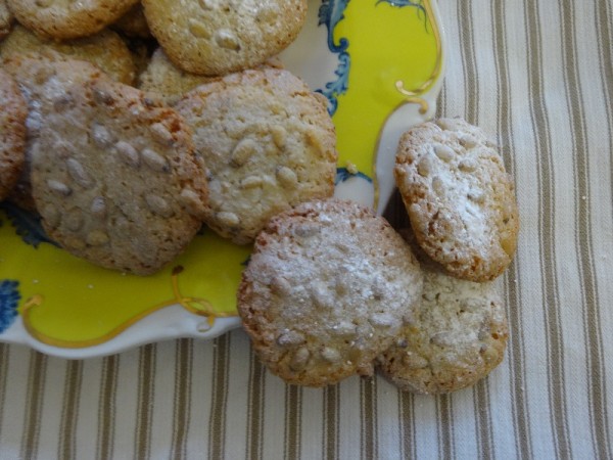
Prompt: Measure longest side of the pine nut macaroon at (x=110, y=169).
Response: 0.064 m

